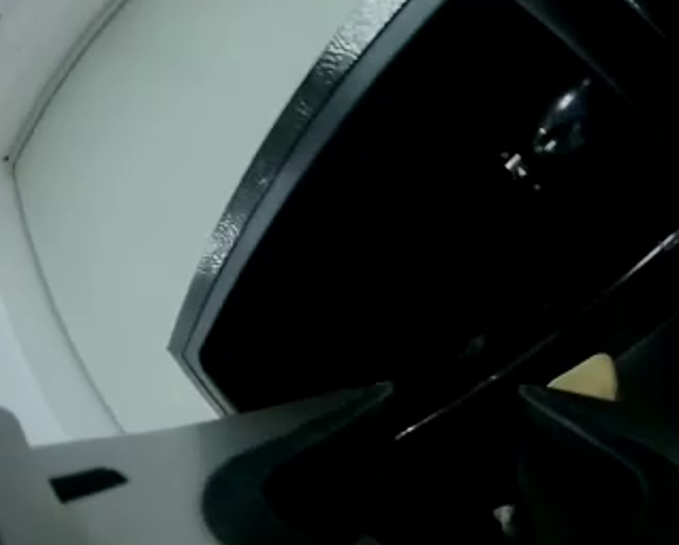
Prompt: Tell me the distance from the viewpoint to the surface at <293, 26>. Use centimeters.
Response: 82.9

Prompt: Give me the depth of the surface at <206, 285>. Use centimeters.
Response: 22.5

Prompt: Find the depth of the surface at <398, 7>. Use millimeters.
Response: 106

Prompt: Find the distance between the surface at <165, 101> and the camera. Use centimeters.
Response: 96.7

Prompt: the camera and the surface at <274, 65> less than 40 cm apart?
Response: No.

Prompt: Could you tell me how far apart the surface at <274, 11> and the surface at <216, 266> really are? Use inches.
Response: 40.2

